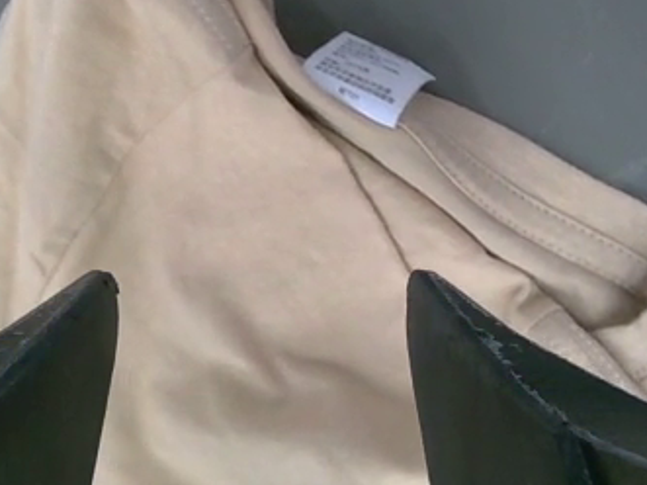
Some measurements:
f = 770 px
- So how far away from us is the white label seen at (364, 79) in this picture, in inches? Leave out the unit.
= 8.1
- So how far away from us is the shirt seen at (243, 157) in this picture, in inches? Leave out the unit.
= 8.7
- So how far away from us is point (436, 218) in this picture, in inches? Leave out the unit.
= 8.9
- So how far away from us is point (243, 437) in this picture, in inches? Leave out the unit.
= 10.5
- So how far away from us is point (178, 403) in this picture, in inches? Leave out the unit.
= 10.6
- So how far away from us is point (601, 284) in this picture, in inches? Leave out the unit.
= 8.6
